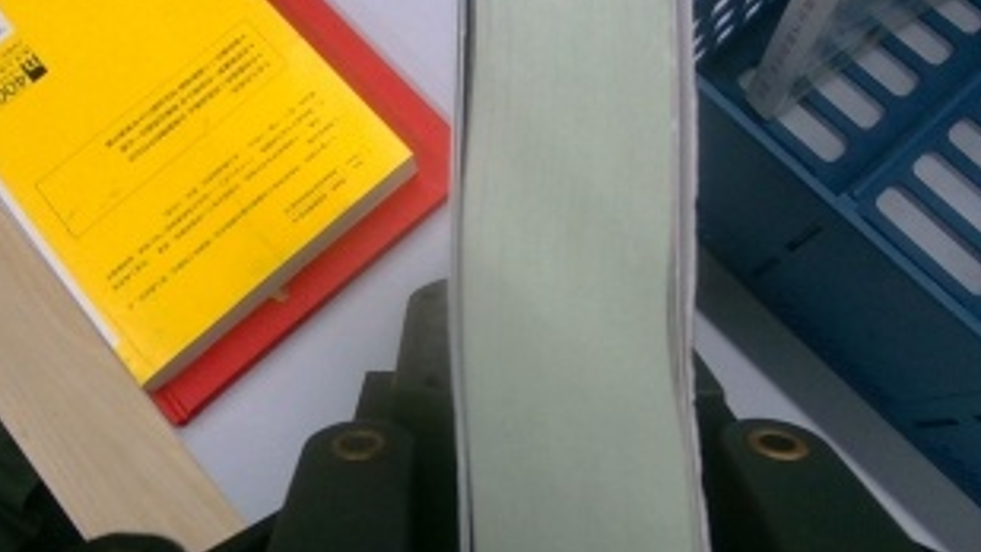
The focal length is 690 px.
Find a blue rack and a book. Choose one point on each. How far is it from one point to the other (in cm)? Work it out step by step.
Blue rack: at (919, 210), depth ≈ 29.8 cm
Book: at (185, 153), depth ≈ 29.6 cm
Offset across the image ≈ 31.8 cm
Depth offset = 29.8 - 29.6 = 0.2 cm
Straight-line distance = sqrt(offset across the image^2 + depth offset^2) = sqrt(31.8^2 + 0.2^2) = 31.8 cm
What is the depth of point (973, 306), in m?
0.286
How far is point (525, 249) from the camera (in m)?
0.065
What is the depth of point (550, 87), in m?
0.066
